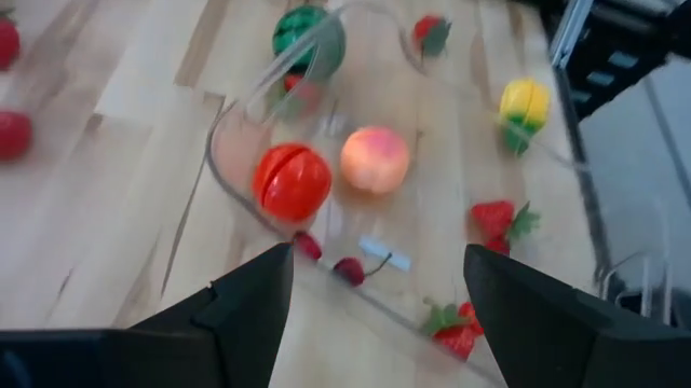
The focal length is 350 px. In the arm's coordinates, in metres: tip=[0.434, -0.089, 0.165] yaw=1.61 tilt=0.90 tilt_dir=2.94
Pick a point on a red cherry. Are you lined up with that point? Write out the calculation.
Red cherry: at (349, 269)
Where the gripper would land if lowered straight down: (300, 332)
Offset right in the image ~ 0.028 m
Offset up in the image ~ 0.039 m
Image right, in the arm's axes = (cos(yaw), sin(yaw)) = (cos(1.61), sin(1.61)) = (-0.039, 0.999)
Image up, in the arm's axes = (-sin(yaw), cos(yaw)) = (-0.999, -0.039)
Move = offset right * image right + offset up * image up = 0.028 * (-0.039, 0.999) + 0.039 * (-0.999, -0.039) = (-0.040, 0.026) m
Goal = tip + move = (0.434, -0.089) + (-0.040, 0.026) = (0.394, -0.063) m
Length of the move = sqrt((-0.040)**2 + 0.026**2) = 0.048 m
Lined up (within 0.02 m)? 0.048 >= 0.02, so no
